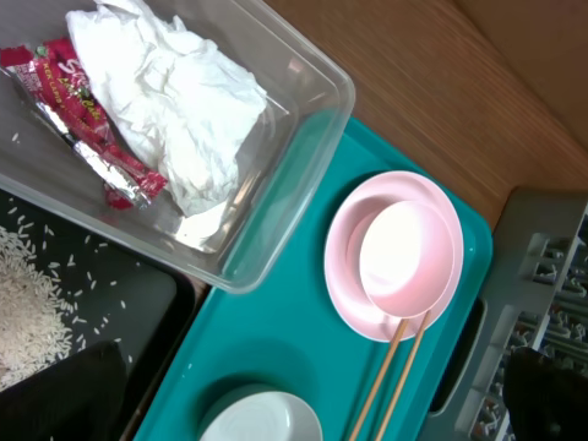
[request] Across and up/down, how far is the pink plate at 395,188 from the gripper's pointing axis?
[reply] Right 8.5 centimetres; down 8.6 centimetres.
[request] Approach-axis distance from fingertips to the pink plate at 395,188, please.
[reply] Roughly 33.6 centimetres.
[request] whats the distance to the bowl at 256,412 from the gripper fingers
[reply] Roughly 33.1 centimetres.
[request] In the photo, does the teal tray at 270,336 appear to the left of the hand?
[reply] Yes.
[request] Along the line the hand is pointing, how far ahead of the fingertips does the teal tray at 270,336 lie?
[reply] Roughly 23.5 centimetres.
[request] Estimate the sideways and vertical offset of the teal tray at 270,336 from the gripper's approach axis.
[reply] Left 4.6 centimetres; down 20.5 centimetres.
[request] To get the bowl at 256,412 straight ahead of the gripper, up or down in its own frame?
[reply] Down.
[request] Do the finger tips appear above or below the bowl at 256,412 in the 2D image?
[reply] Above.
